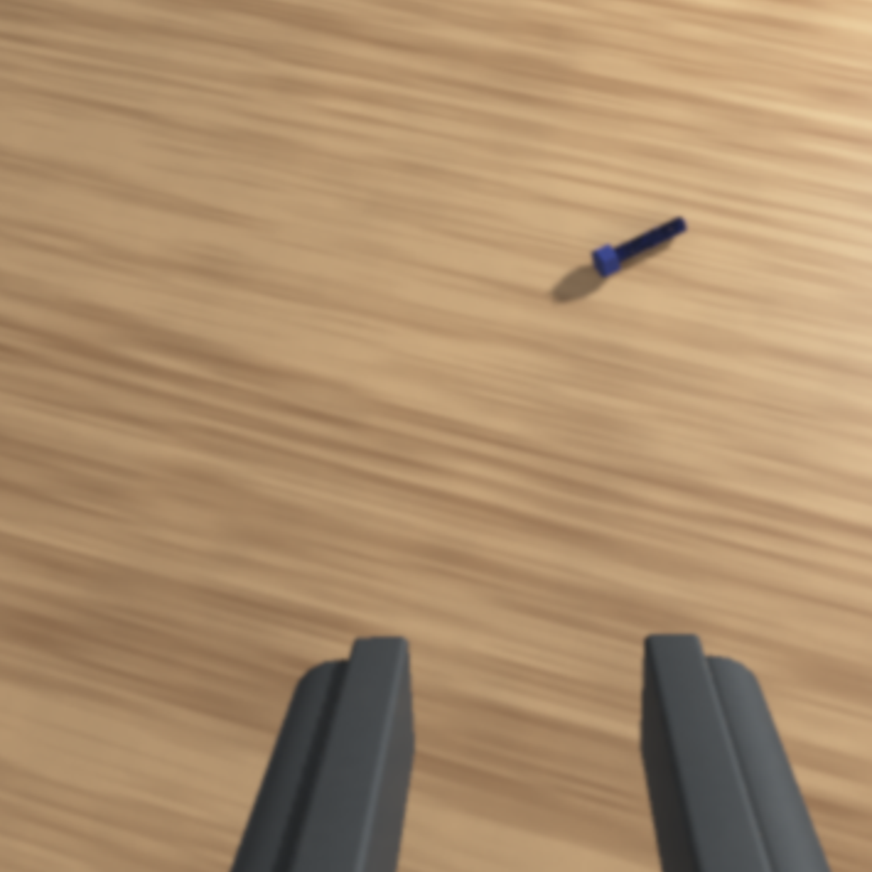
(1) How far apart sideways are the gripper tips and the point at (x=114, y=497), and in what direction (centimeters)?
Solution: 12.3 centimeters to the left
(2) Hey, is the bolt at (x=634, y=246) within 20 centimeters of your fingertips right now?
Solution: no
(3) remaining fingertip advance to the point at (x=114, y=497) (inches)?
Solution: 7.4 inches
